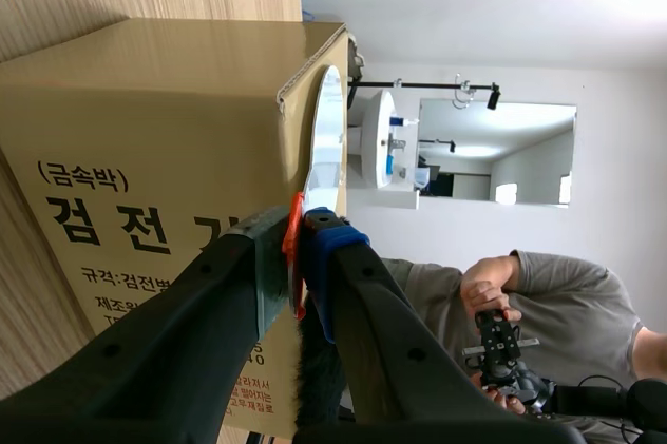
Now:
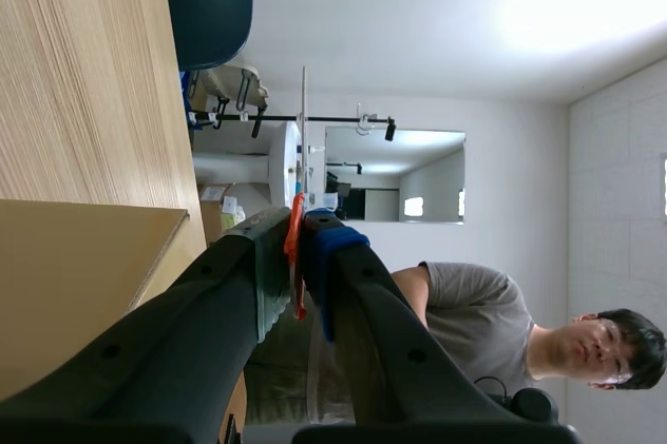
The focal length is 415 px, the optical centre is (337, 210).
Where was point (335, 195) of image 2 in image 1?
[426, 171]
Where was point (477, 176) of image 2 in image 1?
[587, 158]
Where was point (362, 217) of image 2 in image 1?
[453, 196]
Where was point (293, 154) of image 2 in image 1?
[386, 126]
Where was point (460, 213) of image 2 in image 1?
[562, 200]
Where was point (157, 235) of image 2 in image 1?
[316, 32]
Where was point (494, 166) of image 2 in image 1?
[609, 147]
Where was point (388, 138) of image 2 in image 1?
[491, 107]
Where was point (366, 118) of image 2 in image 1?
[468, 84]
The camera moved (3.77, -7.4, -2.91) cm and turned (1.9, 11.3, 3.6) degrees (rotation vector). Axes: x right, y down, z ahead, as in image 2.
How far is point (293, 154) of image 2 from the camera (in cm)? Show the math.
In image 1: (386, 126)
Lens distortion: small
With the camera's turn undone = (386, 126) rotated by (-1.9, -11.3, -3.6) degrees = (299, 140)
Shift in y = 140 - 154 = -14 px
Pixels from centre = 140 - 210 = -70 px
Depth = (focal length · move down - pixels from centre · move ahead) / shift = (415 · (-7.4) - (-70) · (-2.91)) / (-14) = (-3071 - 203.7) / (-14) = -3274.7 / (-14) = 233.9 cm
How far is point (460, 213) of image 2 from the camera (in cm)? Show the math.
In image 1: (562, 200)
Lens distortion: small
With the camera's turn undone = (562, 200) rotated by (-1.9, -11.3, -3.6) degrees = (465, 204)
Shift in y = 204 - 213 = -9 px, too small to triangulate
Depth by eye ≈ 254.8 cm
